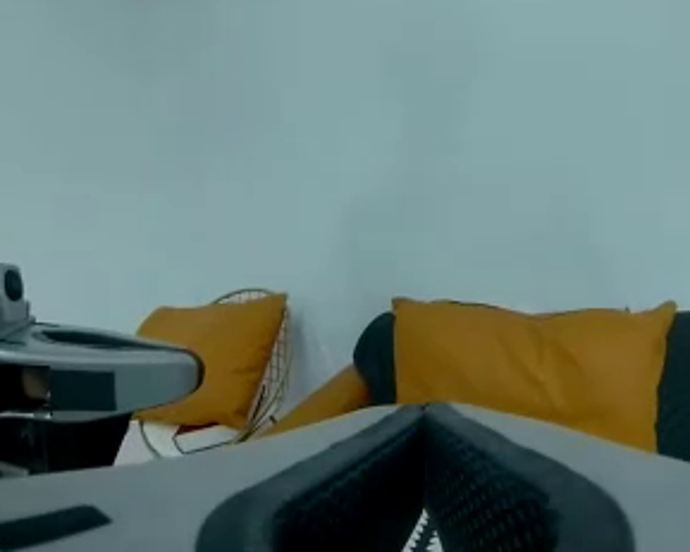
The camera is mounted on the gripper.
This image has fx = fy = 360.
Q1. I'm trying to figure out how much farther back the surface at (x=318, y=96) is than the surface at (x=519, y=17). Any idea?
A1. Approx. 32.6 centimeters.

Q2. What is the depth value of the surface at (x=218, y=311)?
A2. Approx. 100.5 centimeters.

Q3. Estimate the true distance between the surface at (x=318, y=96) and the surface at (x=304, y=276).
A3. Approx. 49.6 centimeters.

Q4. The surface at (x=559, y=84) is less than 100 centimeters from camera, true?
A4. Yes.

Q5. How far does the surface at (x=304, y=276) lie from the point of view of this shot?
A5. Approx. 106.3 centimeters.

